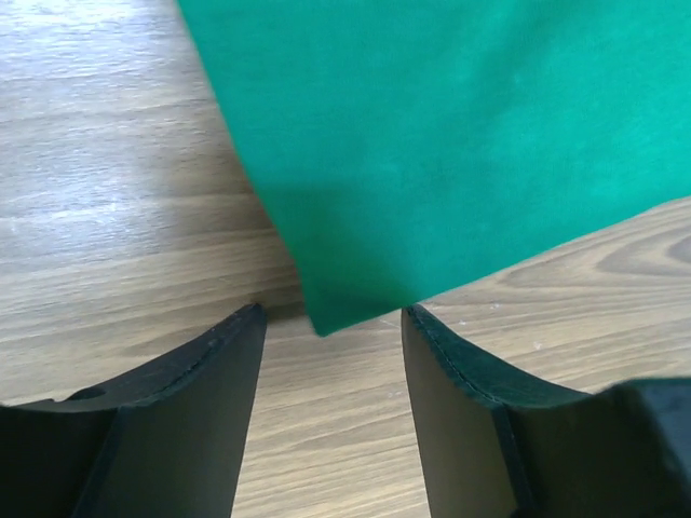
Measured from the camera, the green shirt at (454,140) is 13.6 centimeters away.
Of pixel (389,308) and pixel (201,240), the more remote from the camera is pixel (389,308).
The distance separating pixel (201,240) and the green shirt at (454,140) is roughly 8.7 centimeters.
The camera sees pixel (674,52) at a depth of 13.8 centimeters.
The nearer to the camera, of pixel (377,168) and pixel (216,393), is pixel (216,393).
